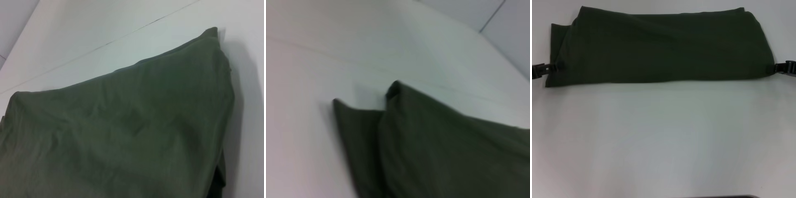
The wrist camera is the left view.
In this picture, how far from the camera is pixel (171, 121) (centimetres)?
27.8cm
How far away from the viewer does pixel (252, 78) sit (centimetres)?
25.1cm
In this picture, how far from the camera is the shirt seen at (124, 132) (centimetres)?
31.9cm
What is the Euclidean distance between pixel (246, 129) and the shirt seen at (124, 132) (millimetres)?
146mm
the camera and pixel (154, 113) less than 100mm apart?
no
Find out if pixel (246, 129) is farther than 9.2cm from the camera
yes
